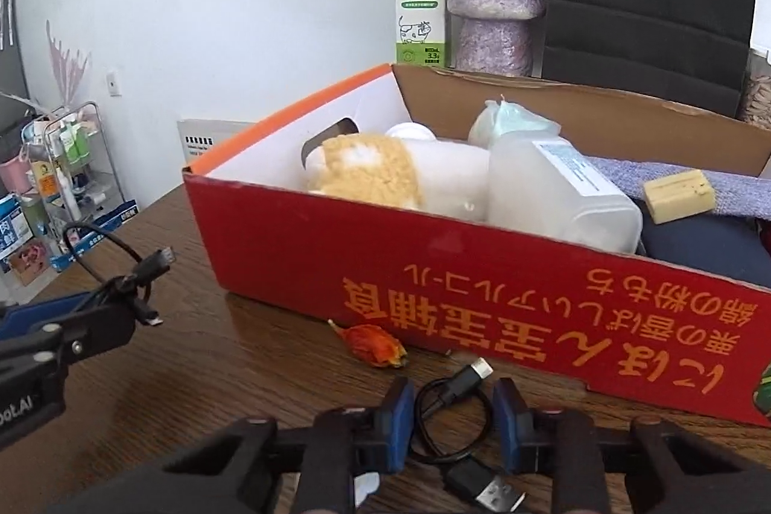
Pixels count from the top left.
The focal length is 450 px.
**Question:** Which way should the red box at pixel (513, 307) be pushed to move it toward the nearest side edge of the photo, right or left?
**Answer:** right

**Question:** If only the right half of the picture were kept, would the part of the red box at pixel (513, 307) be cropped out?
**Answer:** no

